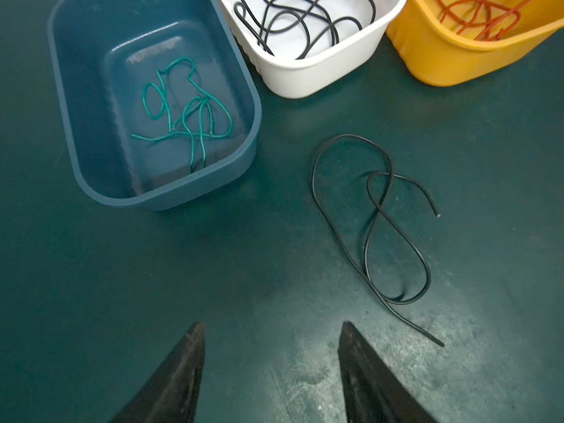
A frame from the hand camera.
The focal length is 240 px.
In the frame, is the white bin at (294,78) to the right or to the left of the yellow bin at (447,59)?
left

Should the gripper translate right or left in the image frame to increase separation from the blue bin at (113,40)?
right

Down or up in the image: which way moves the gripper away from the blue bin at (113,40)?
down

